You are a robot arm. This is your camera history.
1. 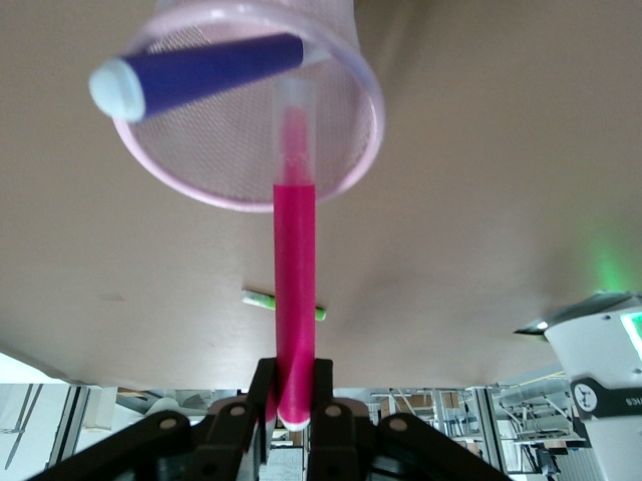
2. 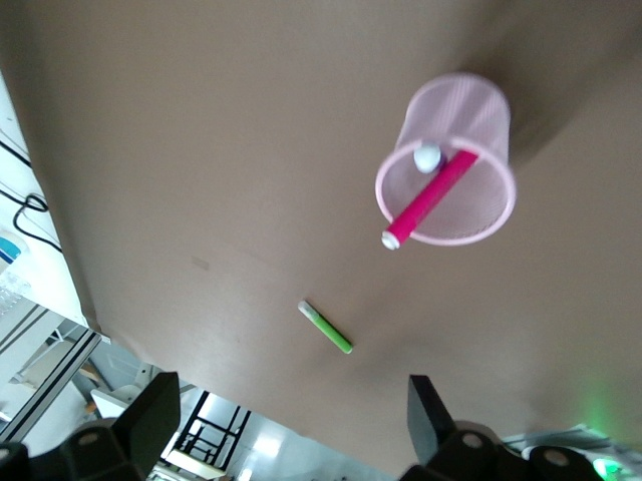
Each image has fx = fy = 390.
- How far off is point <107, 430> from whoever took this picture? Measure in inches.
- 4.3 in
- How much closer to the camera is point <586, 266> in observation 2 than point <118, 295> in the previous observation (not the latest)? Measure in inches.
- 4.7 in
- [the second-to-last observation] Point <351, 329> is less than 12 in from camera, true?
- nope
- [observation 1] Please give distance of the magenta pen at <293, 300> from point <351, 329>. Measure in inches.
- 20.6 in
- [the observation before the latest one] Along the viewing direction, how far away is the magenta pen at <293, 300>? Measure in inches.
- 5.4 in
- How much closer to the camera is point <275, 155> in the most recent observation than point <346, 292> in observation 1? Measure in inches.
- 3.7 in
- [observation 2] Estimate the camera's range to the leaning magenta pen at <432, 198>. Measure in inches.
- 10.2 in
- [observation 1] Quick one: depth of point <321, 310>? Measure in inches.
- 21.8 in
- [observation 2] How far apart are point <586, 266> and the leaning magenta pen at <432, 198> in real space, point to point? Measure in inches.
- 8.9 in
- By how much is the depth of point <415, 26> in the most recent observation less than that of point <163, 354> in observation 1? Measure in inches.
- 18.8 in
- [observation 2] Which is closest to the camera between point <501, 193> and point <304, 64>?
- point <501, 193>
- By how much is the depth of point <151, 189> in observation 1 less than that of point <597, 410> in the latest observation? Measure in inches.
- 9.5 in
